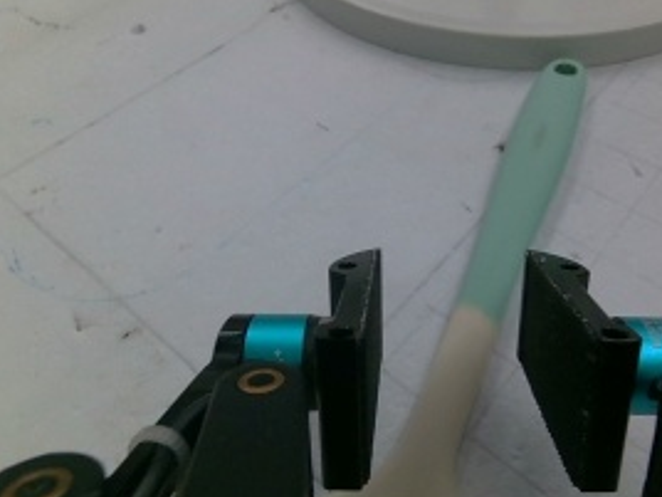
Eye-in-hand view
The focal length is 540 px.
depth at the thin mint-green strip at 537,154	15.1 centimetres.
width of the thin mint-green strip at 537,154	1.5 centimetres.
